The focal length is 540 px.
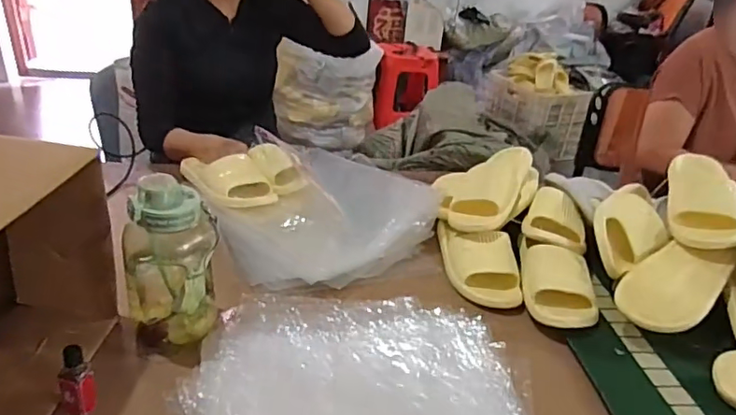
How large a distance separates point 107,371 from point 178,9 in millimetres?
787

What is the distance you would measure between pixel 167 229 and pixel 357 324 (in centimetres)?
27.0

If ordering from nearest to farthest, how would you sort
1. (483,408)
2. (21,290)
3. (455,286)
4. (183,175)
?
(483,408), (21,290), (455,286), (183,175)

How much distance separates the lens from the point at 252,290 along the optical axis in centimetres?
80.0

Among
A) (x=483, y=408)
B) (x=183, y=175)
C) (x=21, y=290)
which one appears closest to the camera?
(x=483, y=408)

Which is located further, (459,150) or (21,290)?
(459,150)

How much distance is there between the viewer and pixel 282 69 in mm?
2675

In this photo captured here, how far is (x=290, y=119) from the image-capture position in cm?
273.9

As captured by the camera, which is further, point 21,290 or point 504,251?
point 504,251

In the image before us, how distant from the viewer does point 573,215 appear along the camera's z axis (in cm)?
93.2

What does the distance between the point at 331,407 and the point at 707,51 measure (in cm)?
117.5

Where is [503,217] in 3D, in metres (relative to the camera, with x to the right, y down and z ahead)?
(0.224, 0.016, 0.898)

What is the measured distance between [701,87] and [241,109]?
1070 millimetres

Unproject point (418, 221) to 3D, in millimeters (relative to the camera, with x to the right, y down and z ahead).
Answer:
(86, 24, 919)

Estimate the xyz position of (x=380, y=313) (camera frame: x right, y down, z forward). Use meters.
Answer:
(0.017, 0.146, 0.746)

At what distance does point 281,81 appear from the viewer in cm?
270.5

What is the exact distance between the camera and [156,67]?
1165 millimetres

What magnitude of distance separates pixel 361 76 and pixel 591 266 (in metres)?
2.027

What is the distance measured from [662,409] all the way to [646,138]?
84.1 centimetres

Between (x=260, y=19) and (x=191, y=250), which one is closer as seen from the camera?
(x=191, y=250)

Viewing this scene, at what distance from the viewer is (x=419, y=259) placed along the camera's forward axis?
913 millimetres

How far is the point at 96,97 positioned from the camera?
147.2 cm

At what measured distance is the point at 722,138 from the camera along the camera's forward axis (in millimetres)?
1273
